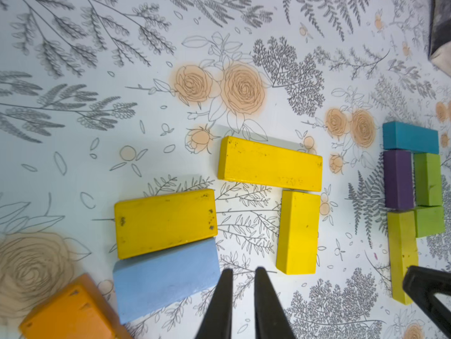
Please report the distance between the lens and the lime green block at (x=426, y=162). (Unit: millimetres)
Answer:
257 millimetres
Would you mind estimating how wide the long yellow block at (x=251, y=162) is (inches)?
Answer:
1.1 inches
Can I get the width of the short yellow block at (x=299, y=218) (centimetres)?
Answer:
3.2 centimetres
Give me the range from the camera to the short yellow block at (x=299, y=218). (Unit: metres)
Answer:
0.172 metres
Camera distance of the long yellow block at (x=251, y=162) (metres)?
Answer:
0.157 metres
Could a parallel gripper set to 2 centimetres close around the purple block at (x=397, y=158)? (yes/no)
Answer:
No
